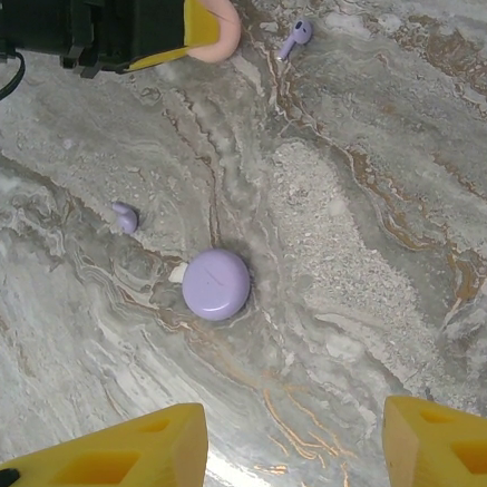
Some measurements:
> If you covered the right half of this photo with your hand, would most of the small lilac earbud at (126,217) still be visible?
yes
> The small lilac earbud at (126,217) would vanish from the frame earliest under a pan in which direction, left or right?
right
